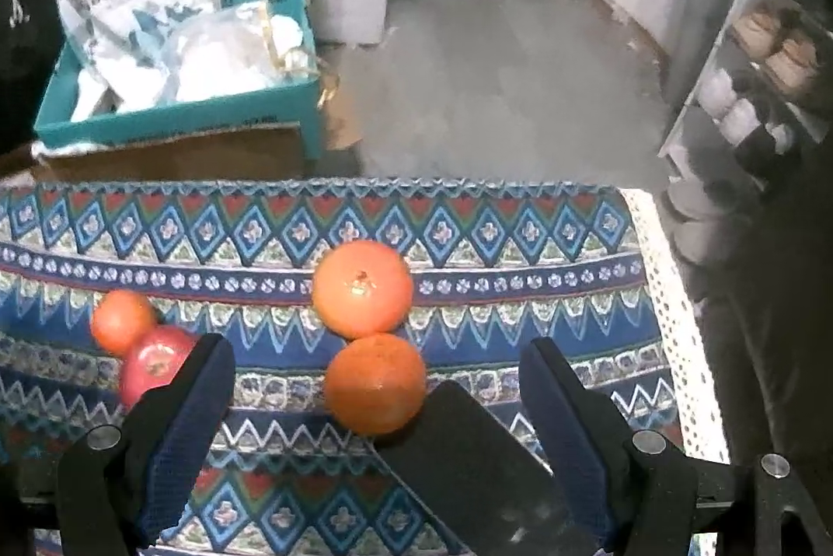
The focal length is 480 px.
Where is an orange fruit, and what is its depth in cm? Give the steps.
Position in the image: (376, 379)
Opposite edges: (339, 421), (414, 347)
Span in pixels = √((414 - 339)² + (421 - 347)²) = 105 px
Actual span ≈ 6.2 cm
Distance = focal length × actual span / span in pixels = 480 × 6.2 / 105 = 28.3 cm
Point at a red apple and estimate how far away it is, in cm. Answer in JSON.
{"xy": [164, 348], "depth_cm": 25.7}
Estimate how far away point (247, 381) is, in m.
0.307
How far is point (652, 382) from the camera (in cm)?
28.7
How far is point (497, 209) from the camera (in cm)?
37.7
